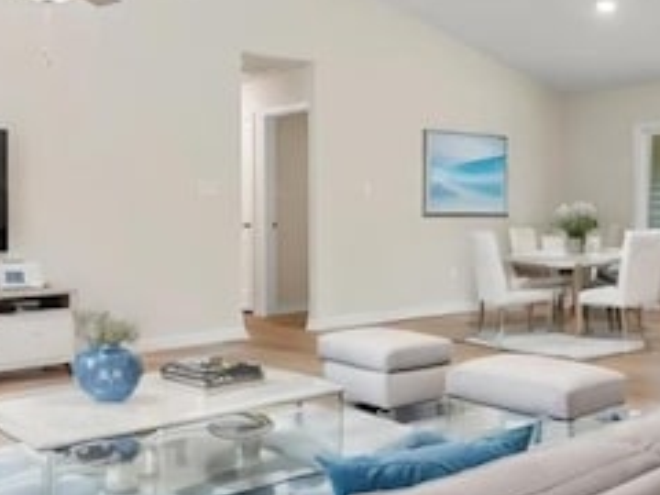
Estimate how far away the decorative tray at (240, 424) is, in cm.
352.3
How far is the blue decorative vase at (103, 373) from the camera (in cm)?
305.9
